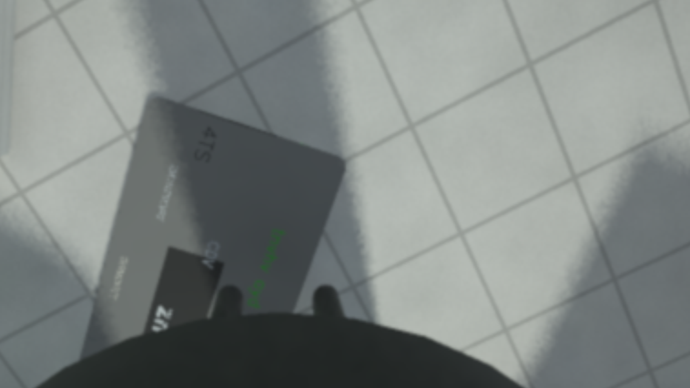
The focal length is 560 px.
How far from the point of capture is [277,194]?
148 mm

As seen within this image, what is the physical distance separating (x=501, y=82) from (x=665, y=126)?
4.6 centimetres

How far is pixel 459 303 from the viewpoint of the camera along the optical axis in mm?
162

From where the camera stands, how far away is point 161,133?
14.0 cm

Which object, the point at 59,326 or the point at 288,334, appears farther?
the point at 59,326

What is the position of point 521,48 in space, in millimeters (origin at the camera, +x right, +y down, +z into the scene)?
(44, -36, 148)

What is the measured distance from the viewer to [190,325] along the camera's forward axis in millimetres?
41

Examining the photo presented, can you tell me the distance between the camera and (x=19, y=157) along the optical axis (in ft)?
0.45

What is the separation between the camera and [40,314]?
0.15m

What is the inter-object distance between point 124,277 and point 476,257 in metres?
0.10

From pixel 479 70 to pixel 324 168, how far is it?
0.05 metres

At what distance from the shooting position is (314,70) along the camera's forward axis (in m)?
0.14

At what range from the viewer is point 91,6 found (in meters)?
0.13

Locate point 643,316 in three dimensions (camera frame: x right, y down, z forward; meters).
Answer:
(0.085, 0.036, 0.170)

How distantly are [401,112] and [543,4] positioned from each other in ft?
0.14

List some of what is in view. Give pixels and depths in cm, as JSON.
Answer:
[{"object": "card", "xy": [210, 223], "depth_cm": 14.7}]
